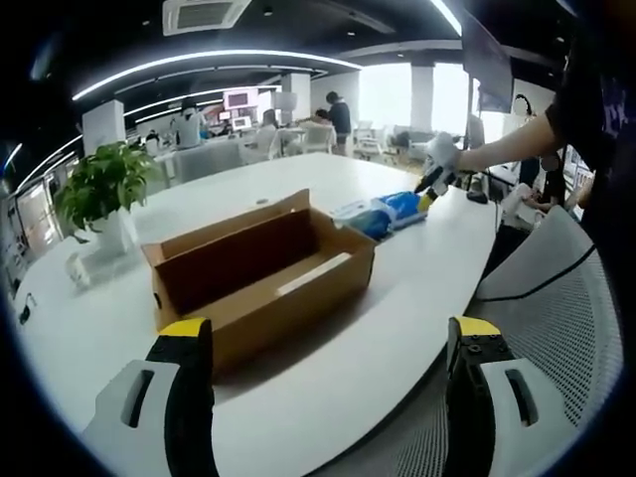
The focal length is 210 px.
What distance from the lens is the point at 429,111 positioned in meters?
4.01

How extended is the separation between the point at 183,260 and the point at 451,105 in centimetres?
535.4

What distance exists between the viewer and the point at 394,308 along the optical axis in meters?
0.29

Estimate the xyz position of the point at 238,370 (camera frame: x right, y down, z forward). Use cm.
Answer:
(-10.8, 17.1, 20.0)

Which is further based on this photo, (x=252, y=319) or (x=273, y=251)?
(x=273, y=251)

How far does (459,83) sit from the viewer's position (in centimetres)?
314.5

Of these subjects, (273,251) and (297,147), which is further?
(297,147)

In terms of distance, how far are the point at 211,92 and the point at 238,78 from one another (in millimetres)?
926

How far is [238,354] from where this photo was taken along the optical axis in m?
0.19

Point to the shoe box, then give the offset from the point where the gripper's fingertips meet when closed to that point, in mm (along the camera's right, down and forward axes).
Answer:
(260, 283), offset (-108, 38, 208)

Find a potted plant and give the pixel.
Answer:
(99, 194)

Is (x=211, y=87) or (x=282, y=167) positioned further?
(x=211, y=87)

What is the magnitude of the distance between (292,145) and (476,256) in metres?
2.98

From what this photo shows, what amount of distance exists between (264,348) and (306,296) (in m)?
0.09

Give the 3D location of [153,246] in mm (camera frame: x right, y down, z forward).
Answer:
(-308, 29, 279)

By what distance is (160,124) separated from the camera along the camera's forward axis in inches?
159.86

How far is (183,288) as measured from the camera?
0.26 metres

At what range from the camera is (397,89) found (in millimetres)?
4277

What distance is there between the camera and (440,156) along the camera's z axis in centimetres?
40.6

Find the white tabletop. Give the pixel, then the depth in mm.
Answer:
[378, 328], 260 mm
